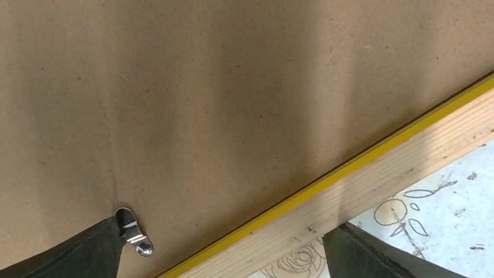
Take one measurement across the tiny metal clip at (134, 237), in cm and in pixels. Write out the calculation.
Physical size ≈ 2.3 cm
Edges: (117, 209), (146, 256)
Size in pixels = √((146 − 117)² + (256 − 209)²) = 55 px
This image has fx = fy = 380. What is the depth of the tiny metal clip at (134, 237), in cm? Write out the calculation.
Depth = focal length × physical size ÷ size in pixels = 380 × 2.3 ÷ 55 = 15.9 cm
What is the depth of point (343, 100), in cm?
13.1
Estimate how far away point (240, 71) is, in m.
0.130
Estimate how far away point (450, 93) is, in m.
0.127
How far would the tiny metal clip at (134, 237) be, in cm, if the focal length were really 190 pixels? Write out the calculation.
Depth = focal length × physical size ÷ size in pixels = 190 × 2.3 ÷ 55 = 7.9 cm
